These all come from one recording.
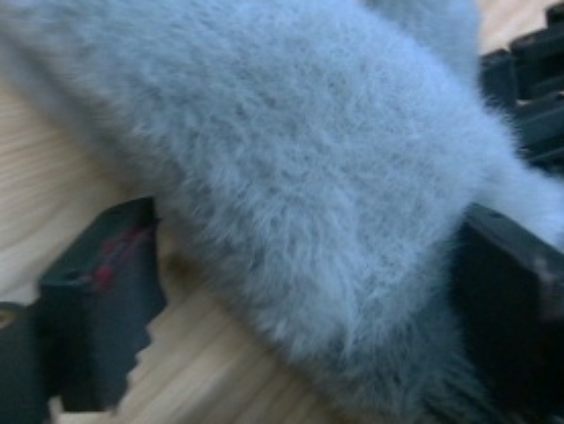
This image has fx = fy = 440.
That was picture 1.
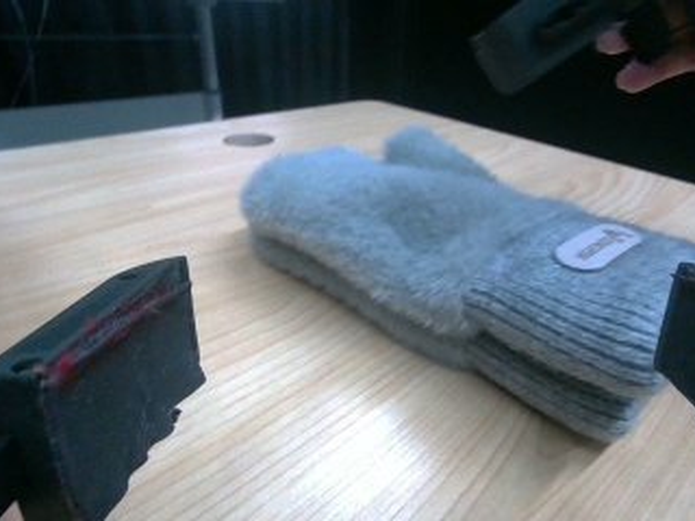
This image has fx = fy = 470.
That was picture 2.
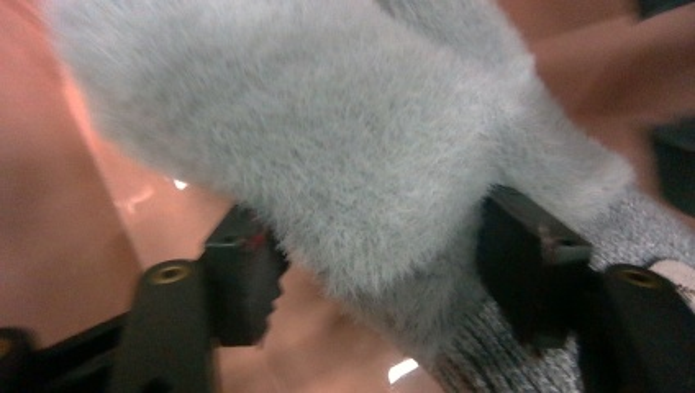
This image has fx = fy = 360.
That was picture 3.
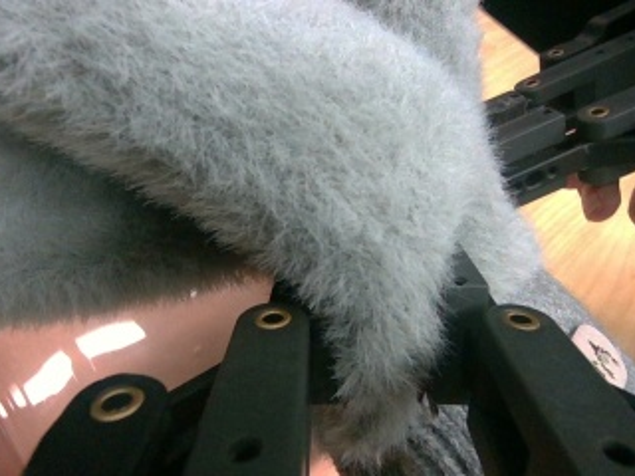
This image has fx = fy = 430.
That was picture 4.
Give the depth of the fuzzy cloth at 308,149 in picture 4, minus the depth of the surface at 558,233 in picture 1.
-0.024 m.
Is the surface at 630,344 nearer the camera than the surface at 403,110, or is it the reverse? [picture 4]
The surface at 403,110.
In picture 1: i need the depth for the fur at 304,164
Approx. 0.083 m.
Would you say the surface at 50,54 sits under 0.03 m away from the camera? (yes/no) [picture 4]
No.
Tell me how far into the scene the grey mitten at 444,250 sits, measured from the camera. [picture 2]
Approx. 0.180 m.
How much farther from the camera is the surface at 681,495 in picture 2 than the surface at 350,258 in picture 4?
0.065 m.
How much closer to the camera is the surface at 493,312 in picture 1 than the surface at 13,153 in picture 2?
0.341 m.
